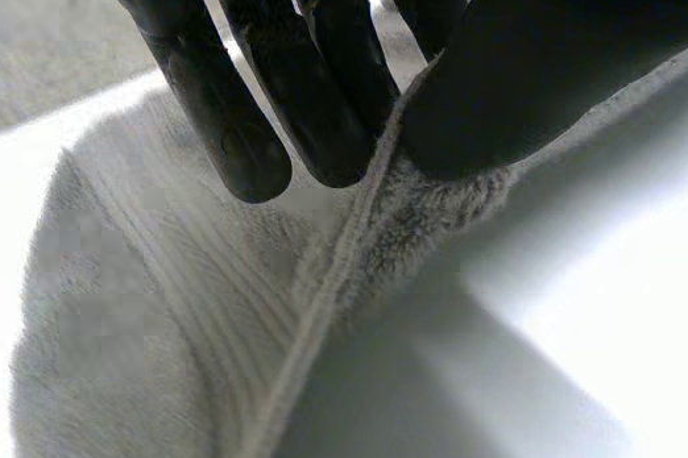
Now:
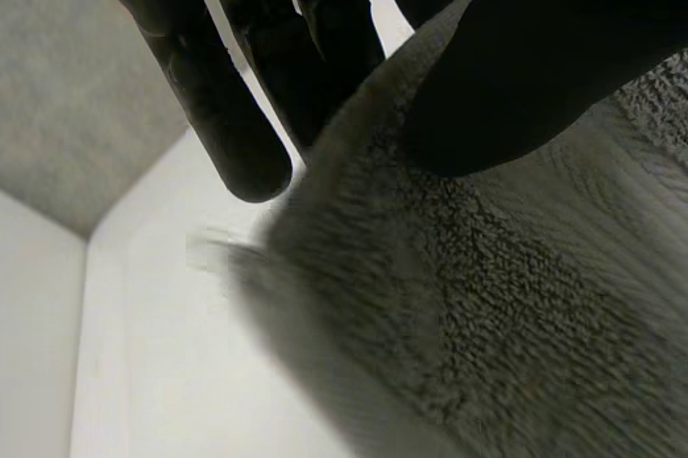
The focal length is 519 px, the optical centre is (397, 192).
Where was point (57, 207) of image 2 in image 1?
out of view
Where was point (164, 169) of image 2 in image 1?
out of view
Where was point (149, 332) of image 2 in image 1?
out of view
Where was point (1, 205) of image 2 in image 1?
out of view
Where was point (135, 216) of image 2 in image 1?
out of view
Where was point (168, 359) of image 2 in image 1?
out of view
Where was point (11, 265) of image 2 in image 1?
out of view
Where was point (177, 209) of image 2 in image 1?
out of view
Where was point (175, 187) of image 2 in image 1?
out of view
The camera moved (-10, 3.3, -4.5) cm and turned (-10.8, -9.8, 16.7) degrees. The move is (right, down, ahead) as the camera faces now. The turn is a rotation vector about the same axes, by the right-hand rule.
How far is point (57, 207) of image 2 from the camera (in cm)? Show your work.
Match in image 1: out of view, so can't triangulate
Estimated depth: about 66.1 cm
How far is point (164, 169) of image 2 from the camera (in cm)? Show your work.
Match in image 1: out of view, so can't triangulate
Estimated depth: about 65.7 cm
